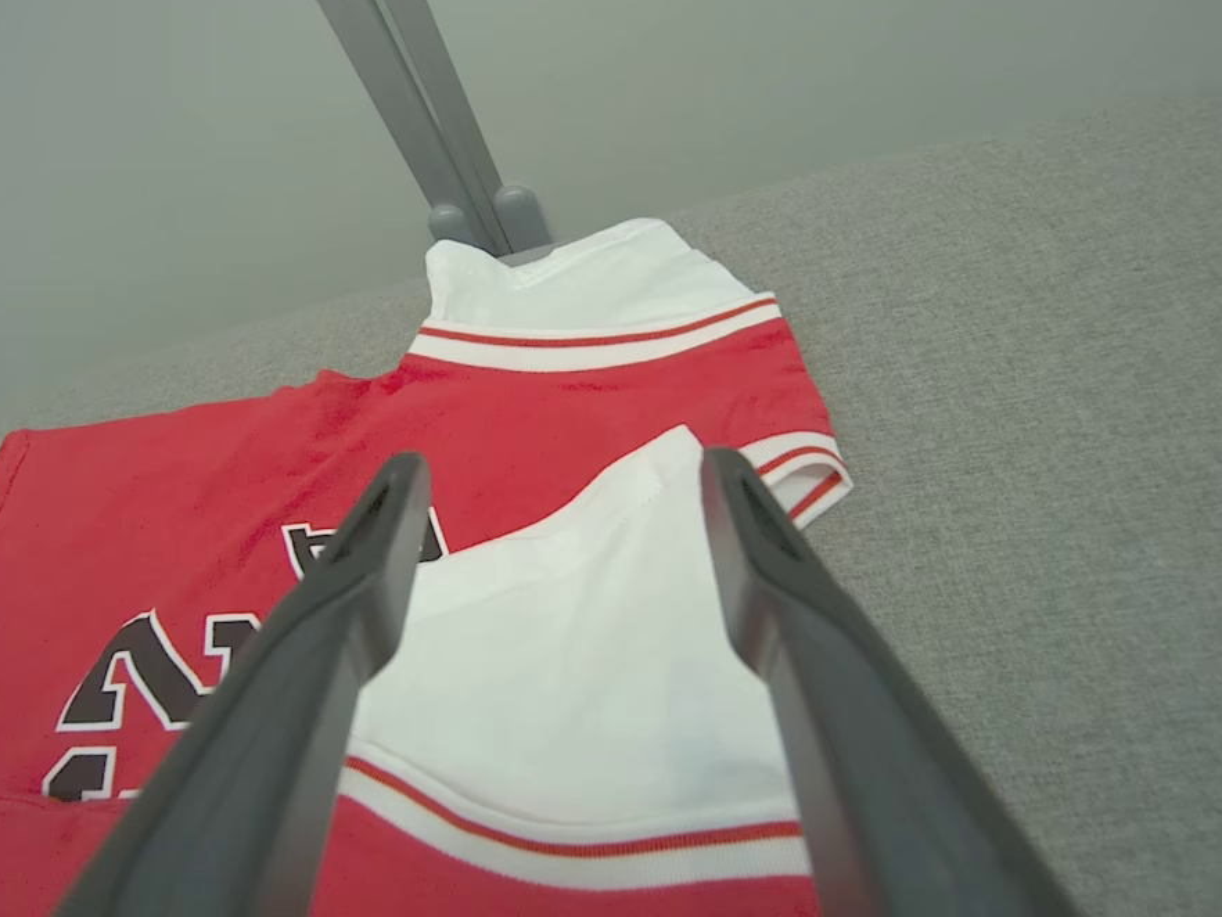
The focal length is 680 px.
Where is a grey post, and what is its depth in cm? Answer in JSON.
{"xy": [401, 57], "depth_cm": 54.4}
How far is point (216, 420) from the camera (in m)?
0.344
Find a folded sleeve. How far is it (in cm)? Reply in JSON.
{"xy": [567, 669], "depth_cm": 20.0}
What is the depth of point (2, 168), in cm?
62.8
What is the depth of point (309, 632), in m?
0.074
